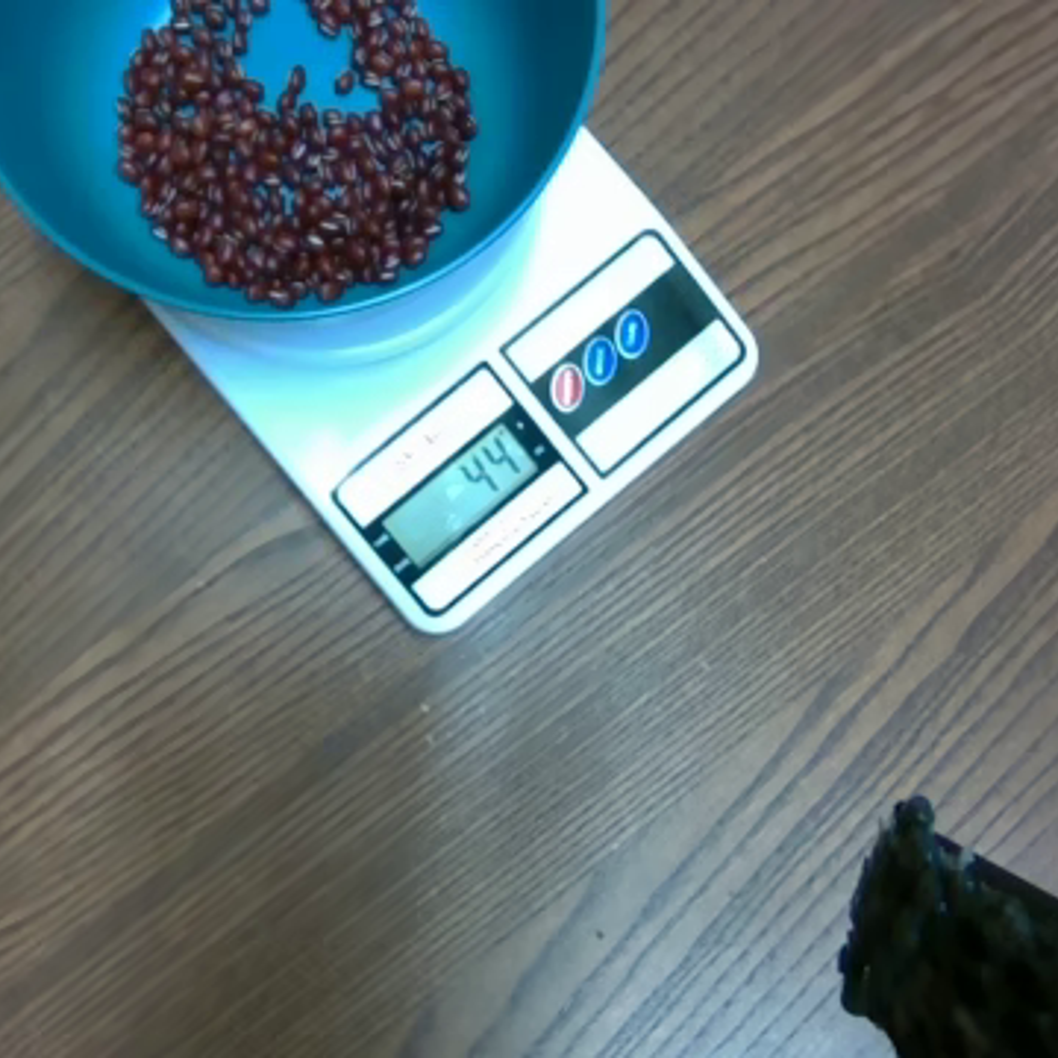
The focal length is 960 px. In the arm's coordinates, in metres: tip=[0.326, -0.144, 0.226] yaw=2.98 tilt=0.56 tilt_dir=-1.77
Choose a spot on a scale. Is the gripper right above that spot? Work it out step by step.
Scale: at (465, 409)
Where the gripper would land: (400, 702)
Error right in the picture ≈ 0.021 m
Error up in the picture ≈ 0.097 m
Picture right, in the arm's axes = (cos(yaw), sin(yaw)) = (cos(2.98), sin(2.98)) = (-0.987, 0.161)
Picture up, in the arm's axes = (-sin(yaw), cos(yaw)) = (-0.161, -0.987)
Move = error right × picture right + error up × picture up = 0.021 × (-0.987, 0.161) + 0.097 × (-0.161, -0.987) = (-0.036, -0.092) m
Target = tip + move = (0.326, -0.144) + (-0.036, -0.092) = (0.290, -0.236) m
Length of the move = √((-0.036)² + (-0.092)²) = 0.099 m
Lined up (within 0.02 m)? 0.099 ≥ 0.02, so no
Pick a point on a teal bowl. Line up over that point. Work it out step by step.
Teal bowl: at (36, 48)
Where the gripper would land: (400, 702)
Error right in the picture ≈ -0.104 m
Error up in the picture ≈ 0.187 m
Picture right, in the arm's axes = (cos(yaw), sin(yaw)) = (cos(2.98), sin(2.98)) = (-0.987, 0.161)
Picture up, in the arm's axes = (-sin(yaw), cos(yaw)) = (-0.161, -0.987)
Move = error right × picture right + error up × picture up = -0.104 × (-0.987, 0.161) + 0.187 × (-0.161, -0.987) = (0.073, -0.201) m
Target = tip + move = (0.326, -0.144) + (0.073, -0.201) = (0.399, -0.345) m
Length of the move = √(0.073² + (-0.201)²) = 0.214 m
Lined up to begin with (within 0.02 m)? 0.214 ≥ 0.02, so no
